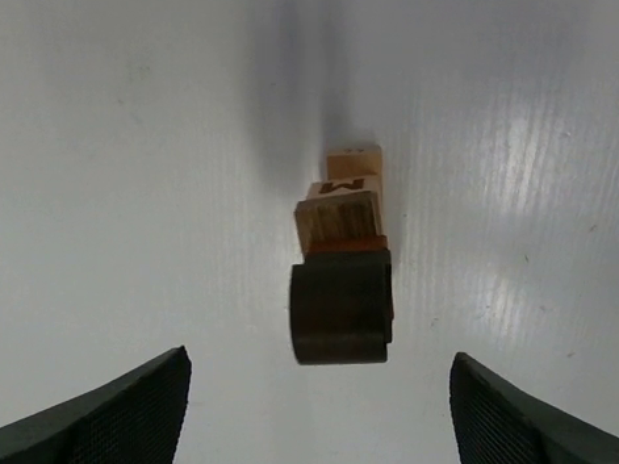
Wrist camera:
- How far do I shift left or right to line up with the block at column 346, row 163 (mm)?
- Right 8 millimeters.
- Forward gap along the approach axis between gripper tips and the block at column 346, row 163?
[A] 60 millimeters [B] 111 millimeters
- [B]
